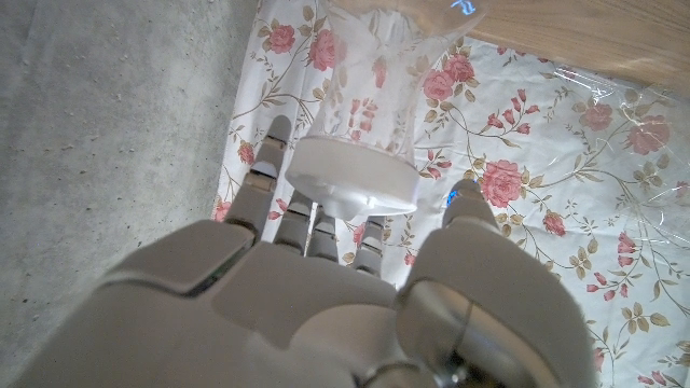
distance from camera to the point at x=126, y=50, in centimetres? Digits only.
32.2

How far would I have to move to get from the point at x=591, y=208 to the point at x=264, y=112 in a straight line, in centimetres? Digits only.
60.6

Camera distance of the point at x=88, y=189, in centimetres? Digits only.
31.4

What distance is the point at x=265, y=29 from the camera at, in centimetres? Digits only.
42.4

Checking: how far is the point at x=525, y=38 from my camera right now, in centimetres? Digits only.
37.4

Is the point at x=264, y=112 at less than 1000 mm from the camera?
yes

